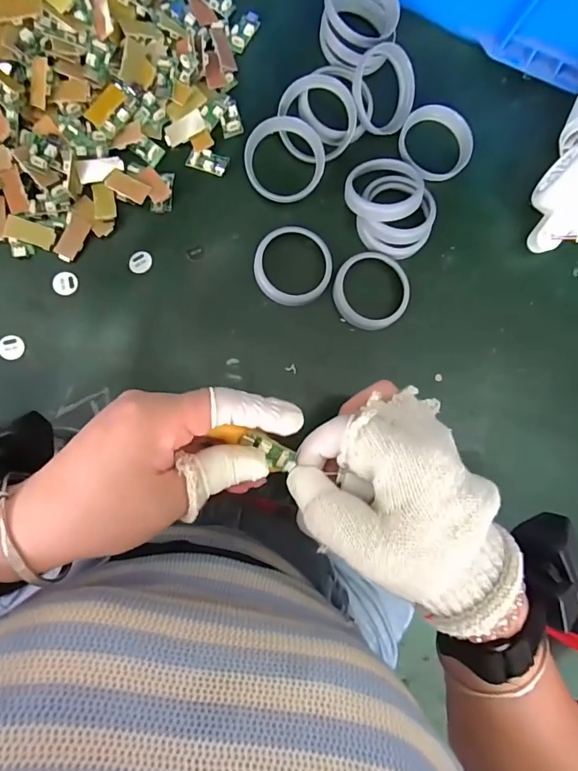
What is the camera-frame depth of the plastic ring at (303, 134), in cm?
34.6
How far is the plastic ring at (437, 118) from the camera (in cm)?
36.5
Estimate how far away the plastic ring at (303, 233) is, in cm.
34.7
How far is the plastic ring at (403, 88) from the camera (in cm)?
34.9
